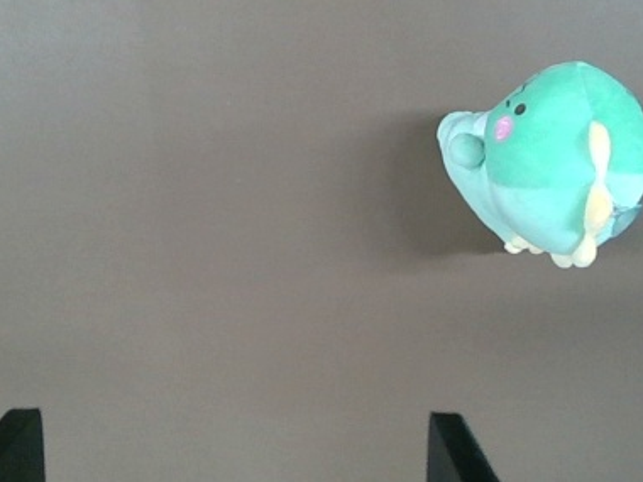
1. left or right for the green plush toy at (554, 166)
right
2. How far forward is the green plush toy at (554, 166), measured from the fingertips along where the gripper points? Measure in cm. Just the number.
24.6
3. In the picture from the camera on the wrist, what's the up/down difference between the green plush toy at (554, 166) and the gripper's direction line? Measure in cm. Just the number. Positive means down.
-4.6
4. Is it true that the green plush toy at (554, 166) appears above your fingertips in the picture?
yes
